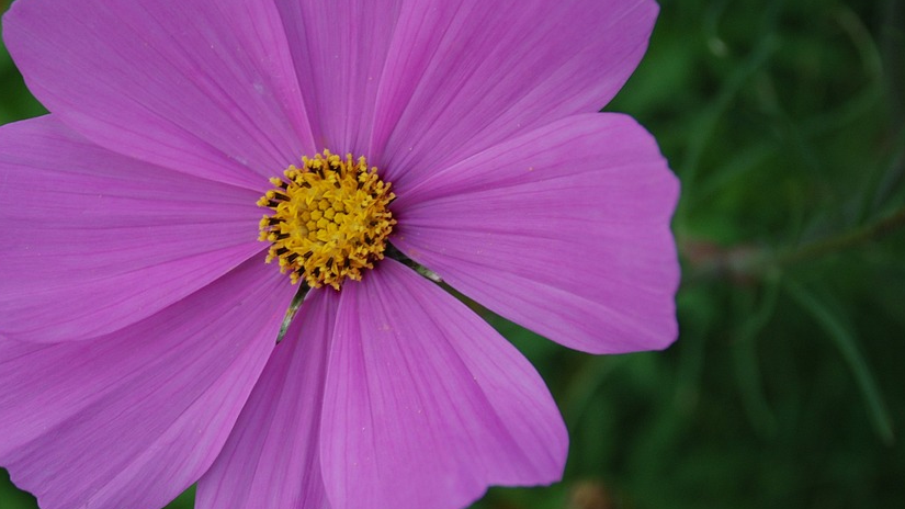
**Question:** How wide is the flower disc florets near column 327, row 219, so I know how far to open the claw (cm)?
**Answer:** About 1.3 centimetres

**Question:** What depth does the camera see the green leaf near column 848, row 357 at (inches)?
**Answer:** About 7.6 inches

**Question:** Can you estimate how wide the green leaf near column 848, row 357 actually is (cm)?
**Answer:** About 0.2 centimetres

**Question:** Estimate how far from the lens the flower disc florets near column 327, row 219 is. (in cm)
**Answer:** About 18.6 centimetres

